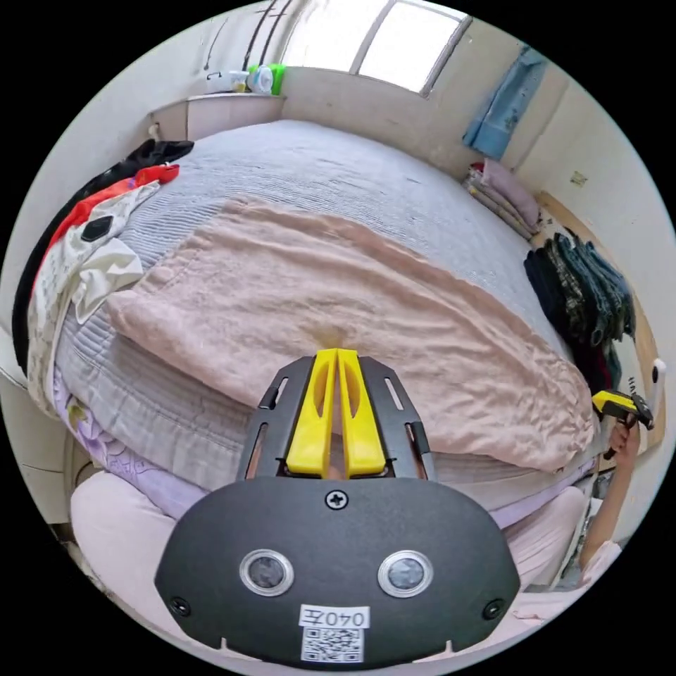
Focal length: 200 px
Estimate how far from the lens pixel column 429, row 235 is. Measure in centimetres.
Around 47.3 cm.
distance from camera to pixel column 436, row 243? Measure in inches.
Around 18.2 in.
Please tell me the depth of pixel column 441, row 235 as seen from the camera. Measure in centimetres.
Around 50.3 cm.
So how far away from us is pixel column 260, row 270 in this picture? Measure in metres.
Around 0.250 m.
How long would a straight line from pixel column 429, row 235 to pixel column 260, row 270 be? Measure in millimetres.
Around 463 mm.
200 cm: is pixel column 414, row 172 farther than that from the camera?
Nope.
